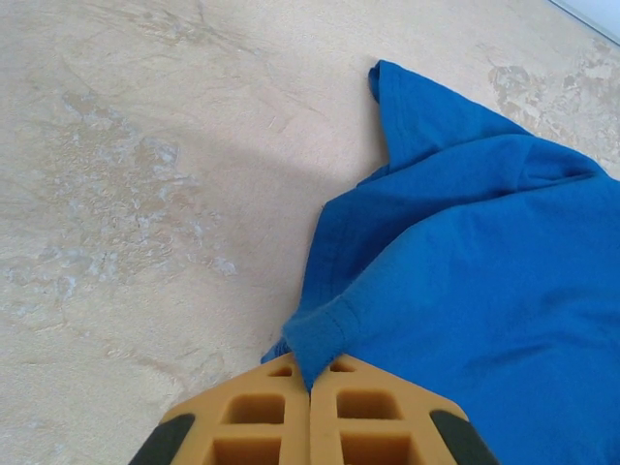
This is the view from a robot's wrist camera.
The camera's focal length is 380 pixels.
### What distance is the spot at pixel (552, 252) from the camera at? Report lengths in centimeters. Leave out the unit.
29.4

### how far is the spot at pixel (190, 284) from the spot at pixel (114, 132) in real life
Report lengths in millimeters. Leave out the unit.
102

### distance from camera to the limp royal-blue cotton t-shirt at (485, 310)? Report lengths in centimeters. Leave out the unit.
26.8

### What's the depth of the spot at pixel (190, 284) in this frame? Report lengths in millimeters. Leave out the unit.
216

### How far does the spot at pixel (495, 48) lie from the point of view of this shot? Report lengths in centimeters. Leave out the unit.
36.9

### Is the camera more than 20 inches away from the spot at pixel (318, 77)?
no

